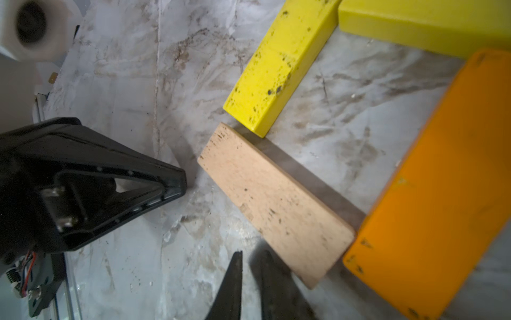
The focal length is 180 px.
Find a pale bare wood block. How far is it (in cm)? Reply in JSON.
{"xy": [302, 229], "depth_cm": 7.9}
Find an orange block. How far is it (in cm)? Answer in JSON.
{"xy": [440, 214], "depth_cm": 5.9}
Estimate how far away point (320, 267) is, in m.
0.073
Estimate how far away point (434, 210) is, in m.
0.060
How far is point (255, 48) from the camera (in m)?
0.126
